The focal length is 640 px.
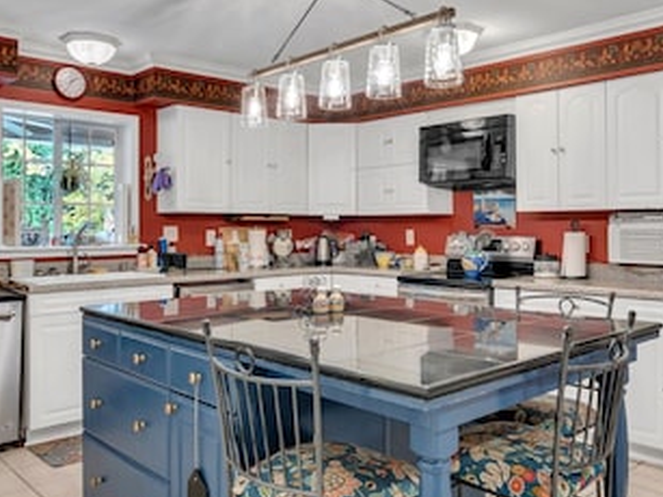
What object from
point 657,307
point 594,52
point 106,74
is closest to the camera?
point 657,307

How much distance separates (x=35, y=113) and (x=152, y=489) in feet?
10.6

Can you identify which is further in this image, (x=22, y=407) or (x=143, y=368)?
(x=22, y=407)

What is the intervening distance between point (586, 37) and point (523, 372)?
3.14 metres

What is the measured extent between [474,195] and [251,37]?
2.10 meters

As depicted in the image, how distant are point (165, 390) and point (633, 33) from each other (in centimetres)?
343

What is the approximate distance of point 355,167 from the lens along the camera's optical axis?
5.75 metres

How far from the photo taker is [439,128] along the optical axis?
16.4 ft

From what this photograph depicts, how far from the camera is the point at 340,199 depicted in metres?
5.74

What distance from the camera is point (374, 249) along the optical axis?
5.88 metres

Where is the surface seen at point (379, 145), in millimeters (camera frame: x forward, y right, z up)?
(5538, 409, 890)

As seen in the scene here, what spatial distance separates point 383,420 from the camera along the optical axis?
88.8 inches

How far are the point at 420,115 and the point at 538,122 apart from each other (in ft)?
3.71

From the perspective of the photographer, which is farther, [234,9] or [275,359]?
[234,9]

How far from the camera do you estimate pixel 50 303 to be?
12.9 feet

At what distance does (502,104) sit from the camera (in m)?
4.68

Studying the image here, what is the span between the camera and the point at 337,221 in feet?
20.3

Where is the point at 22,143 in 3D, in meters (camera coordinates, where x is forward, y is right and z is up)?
(4.52, -2.19, 0.75)

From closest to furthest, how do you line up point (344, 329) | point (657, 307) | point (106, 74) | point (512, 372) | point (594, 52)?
point (512, 372) < point (344, 329) < point (657, 307) < point (594, 52) < point (106, 74)

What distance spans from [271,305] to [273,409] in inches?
29.2

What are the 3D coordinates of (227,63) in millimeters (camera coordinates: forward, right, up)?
(5027, -817, 1458)

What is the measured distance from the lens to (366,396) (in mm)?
1575

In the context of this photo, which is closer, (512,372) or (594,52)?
(512,372)
